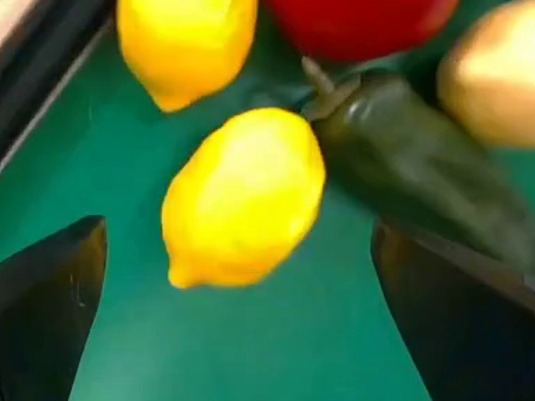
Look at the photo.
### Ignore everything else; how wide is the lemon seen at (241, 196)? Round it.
5 centimeters

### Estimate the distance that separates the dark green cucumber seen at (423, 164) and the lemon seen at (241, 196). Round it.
Just about 7 centimeters.

